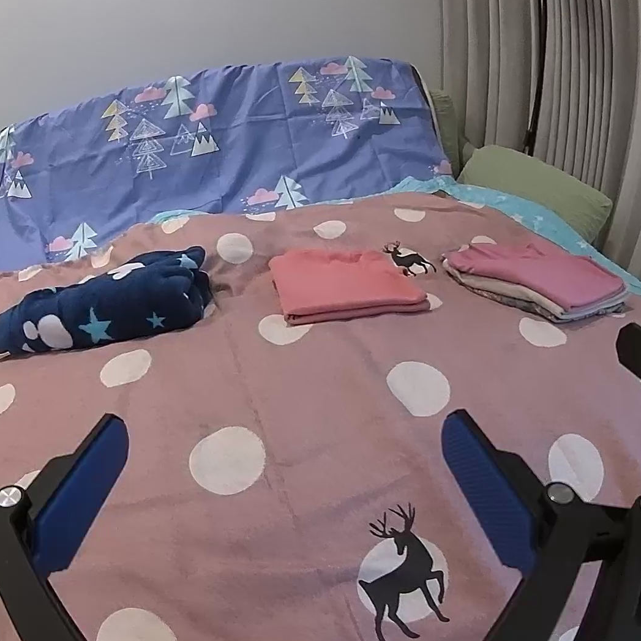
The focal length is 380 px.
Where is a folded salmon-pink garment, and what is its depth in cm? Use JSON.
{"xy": [347, 289], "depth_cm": 51.9}
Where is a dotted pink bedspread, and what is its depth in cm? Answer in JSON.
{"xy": [292, 400], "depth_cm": 36.7}
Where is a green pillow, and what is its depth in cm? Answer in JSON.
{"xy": [537, 185], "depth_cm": 88.3}
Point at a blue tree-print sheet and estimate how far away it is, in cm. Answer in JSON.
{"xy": [218, 149], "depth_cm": 102.2}
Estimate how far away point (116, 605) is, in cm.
19.9
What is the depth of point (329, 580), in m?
0.222
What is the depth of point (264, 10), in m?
1.017
